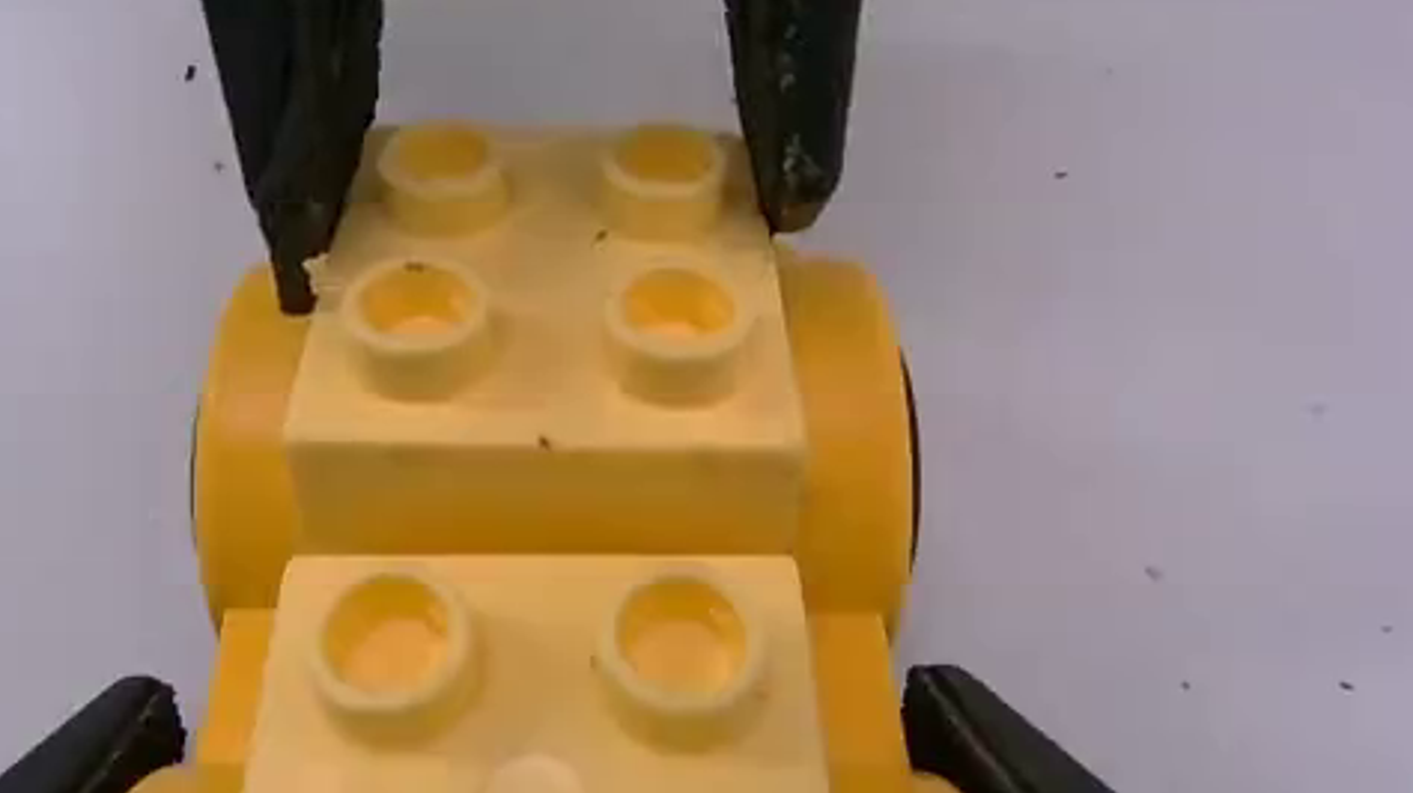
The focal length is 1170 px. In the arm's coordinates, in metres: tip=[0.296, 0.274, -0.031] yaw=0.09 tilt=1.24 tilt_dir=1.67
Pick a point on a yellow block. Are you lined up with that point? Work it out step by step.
Yellow block: at (538, 773)
Where the gripper would land, going straight down: (554, 740)
Offset right in the image ≈ 0.000 m
Offset up in the image ≈ -0.015 m
Image right, in the arm's axes = (cos(yaw), sin(yaw)) = (cos(0.09), sin(0.09)) = (0.996, 0.090)
Image up, in the arm's axes = (-sin(yaw), cos(yaw)) = (-0.090, 0.996)
Move = offset right * image right + offset up * image up = 0.000 * (0.996, 0.090) + (-0.015) * (-0.090, 0.996) = (0.001, -0.015) m
New position = tip + move = (0.296, 0.274) + (0.001, -0.015) = (0.297, 0.259) m
Length of the move = sqrt(0.001^2 + (-0.015)^2) = 0.015 m
Lined up (within 0.02 m)? 0.015 < 0.02, so yes
